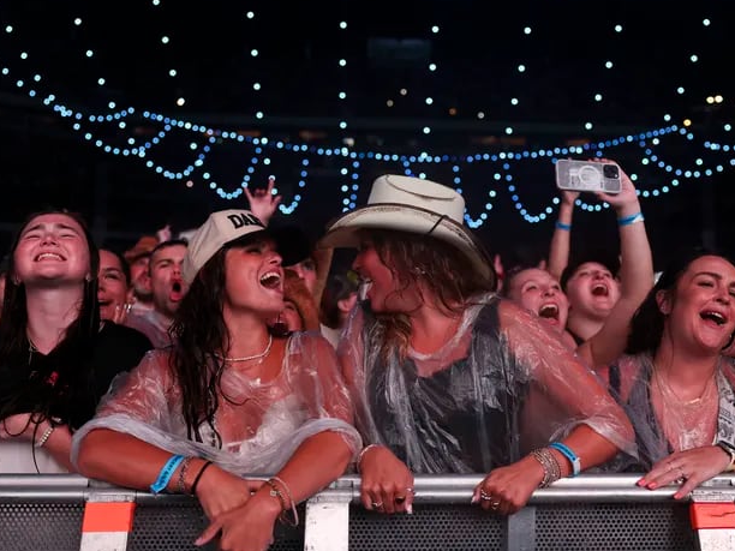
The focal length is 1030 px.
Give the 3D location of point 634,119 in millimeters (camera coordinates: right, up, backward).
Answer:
(3768, 2202, -14442)

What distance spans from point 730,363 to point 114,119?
8890 millimetres

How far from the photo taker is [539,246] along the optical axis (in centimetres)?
1761

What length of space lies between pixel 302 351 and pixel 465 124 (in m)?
14.9

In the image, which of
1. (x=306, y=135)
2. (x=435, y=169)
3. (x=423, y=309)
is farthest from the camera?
(x=306, y=135)

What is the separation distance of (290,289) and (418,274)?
125 cm

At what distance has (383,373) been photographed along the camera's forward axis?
2392mm

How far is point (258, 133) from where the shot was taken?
17.9 metres

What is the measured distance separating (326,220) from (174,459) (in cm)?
1527

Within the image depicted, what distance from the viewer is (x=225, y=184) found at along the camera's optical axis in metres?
13.7

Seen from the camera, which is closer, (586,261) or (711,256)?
(711,256)

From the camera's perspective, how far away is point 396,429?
7.69ft

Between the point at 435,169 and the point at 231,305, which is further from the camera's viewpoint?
the point at 435,169

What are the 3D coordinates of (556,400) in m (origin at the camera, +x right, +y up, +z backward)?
(0.43, -0.28, -2.32)

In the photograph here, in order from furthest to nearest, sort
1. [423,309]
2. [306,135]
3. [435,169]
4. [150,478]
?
[306,135] → [435,169] → [423,309] → [150,478]

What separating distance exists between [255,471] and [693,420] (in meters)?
1.13

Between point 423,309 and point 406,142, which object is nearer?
point 423,309

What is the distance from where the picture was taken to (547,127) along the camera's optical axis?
14.7 meters

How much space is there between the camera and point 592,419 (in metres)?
2.22

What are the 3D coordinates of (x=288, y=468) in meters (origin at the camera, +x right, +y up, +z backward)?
(-0.15, -0.37, -1.97)

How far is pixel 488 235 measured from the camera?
18295mm

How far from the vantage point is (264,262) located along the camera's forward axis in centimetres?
260

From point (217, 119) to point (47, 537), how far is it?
48.6 ft
